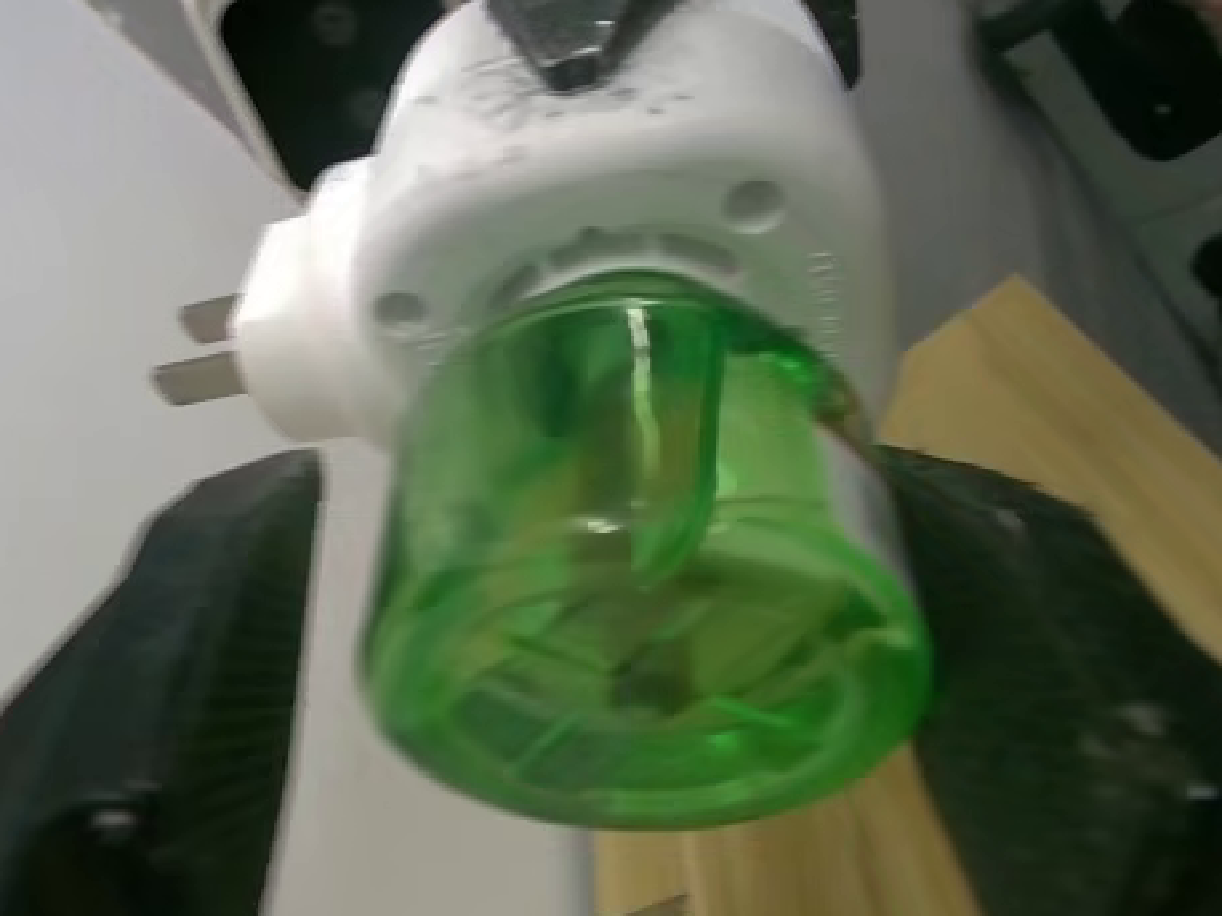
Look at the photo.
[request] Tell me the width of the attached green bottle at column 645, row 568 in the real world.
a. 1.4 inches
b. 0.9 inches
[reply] a
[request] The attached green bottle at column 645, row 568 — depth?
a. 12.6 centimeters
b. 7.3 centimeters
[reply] b
